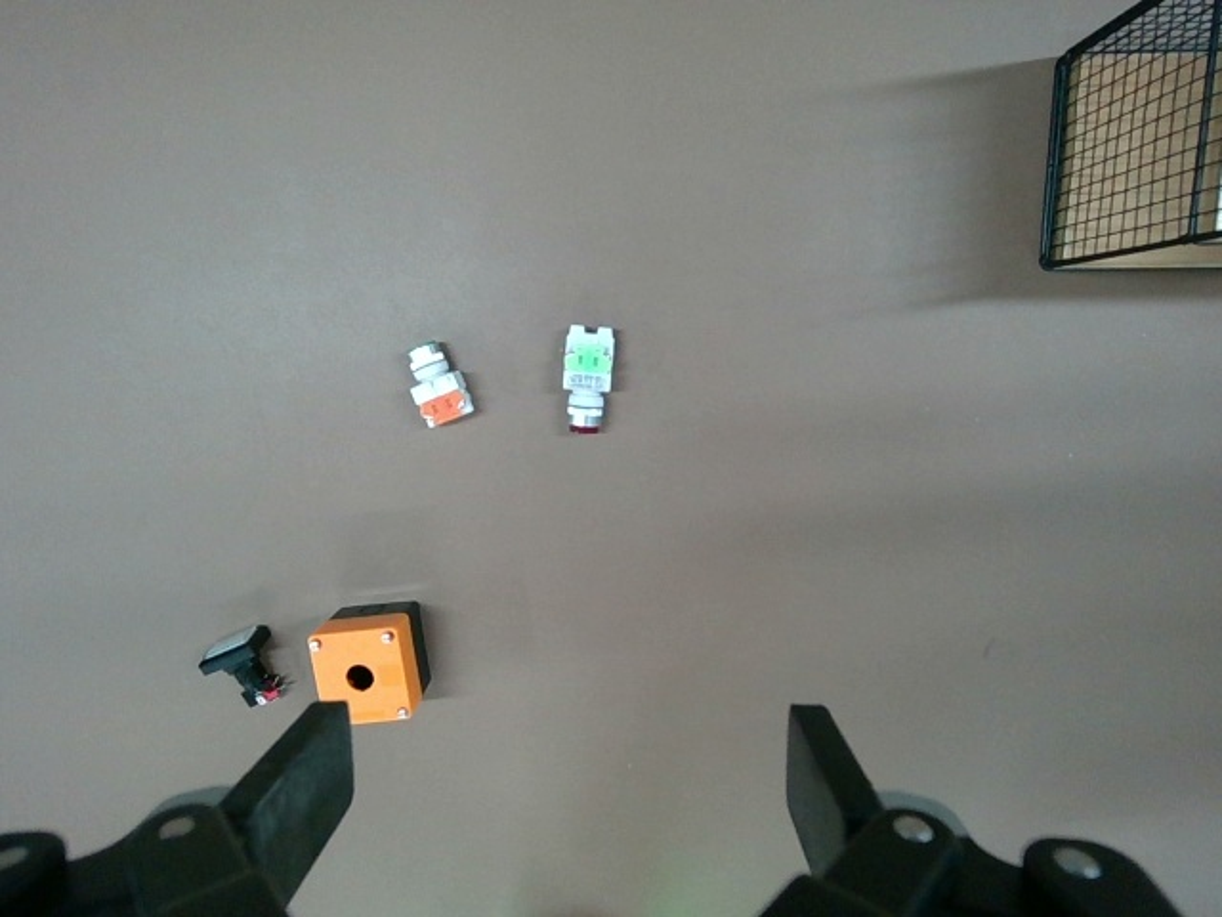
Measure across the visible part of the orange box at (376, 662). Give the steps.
Real span ≈ 8.9 cm
Endpoints: (313, 673), (426, 655)
Span in pixels = √((426 − 313)² + (673 − 655)²) = 114 px
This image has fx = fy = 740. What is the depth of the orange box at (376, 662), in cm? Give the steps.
Distance = focal length × real span / span in pixels = 740 × 8.9 / 114 = 57.8 cm
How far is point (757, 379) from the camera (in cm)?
60.0
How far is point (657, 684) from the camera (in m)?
0.643
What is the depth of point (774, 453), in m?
0.609
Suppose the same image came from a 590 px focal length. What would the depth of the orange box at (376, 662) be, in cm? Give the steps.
Distance = focal length × real span / span in pixels = 590 × 8.9 / 114 = 46.1 cm
